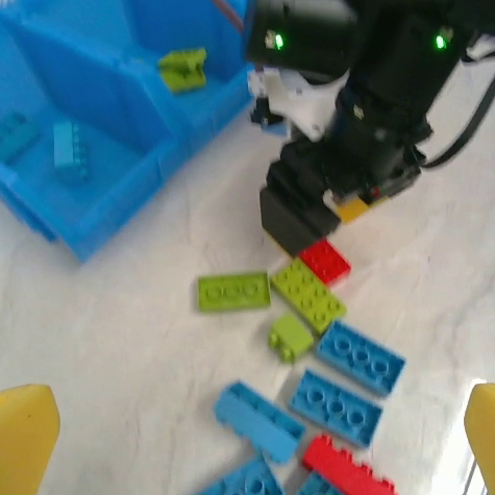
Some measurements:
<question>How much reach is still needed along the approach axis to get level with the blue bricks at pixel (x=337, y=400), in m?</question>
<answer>about 0.155 m</answer>
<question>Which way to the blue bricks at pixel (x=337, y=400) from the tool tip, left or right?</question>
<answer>right</answer>
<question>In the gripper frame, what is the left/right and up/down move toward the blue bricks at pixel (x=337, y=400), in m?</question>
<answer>right by 0.058 m; down by 0.160 m</answer>
